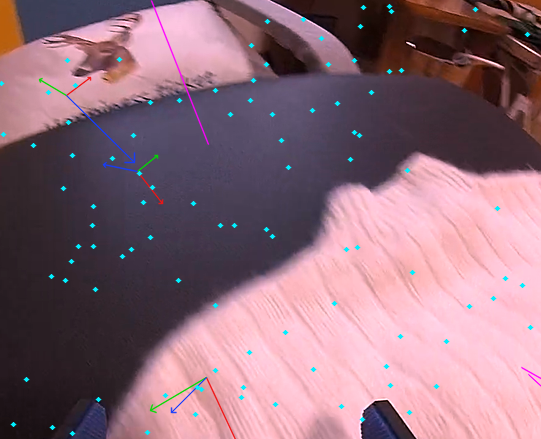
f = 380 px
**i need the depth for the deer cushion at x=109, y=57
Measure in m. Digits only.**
0.519

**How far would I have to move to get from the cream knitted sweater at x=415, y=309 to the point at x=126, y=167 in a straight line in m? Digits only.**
0.203

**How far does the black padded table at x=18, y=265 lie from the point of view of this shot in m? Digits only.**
0.184

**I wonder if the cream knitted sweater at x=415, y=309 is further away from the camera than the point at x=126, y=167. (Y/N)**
N

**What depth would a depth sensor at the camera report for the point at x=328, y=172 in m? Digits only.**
0.261

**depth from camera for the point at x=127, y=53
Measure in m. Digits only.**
0.529

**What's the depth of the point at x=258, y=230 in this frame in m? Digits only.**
0.217

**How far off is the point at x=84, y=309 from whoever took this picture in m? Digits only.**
0.171

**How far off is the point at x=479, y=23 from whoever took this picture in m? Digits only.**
0.796

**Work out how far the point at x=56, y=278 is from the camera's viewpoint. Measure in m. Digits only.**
0.181

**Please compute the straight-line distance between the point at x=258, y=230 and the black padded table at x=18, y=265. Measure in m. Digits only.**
0.145

